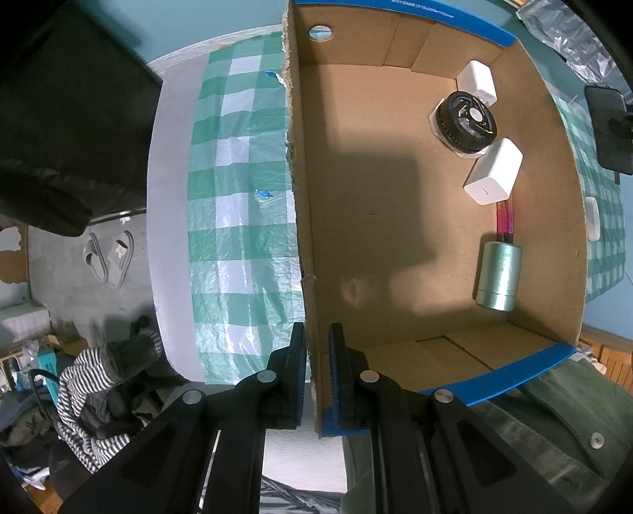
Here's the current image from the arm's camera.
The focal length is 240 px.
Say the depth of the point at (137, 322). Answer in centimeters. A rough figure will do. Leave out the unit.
93
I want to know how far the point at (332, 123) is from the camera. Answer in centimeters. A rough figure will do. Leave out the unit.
20
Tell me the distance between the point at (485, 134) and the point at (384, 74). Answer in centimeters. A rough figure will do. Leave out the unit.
13
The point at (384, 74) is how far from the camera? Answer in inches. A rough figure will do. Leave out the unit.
8
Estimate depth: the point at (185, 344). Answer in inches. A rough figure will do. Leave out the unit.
8
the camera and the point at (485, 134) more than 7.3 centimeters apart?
Yes
